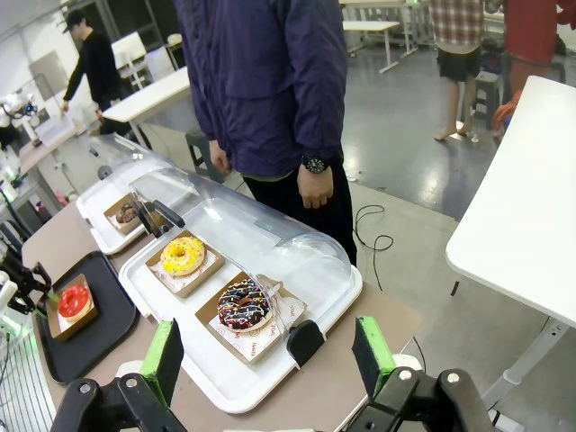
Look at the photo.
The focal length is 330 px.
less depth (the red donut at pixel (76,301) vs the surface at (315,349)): the surface at (315,349)
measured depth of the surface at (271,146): 77 centimetres
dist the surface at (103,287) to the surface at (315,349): 52 centimetres
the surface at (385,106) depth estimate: 301 centimetres
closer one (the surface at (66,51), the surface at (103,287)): the surface at (103,287)
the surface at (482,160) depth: 208 centimetres
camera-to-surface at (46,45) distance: 361 centimetres
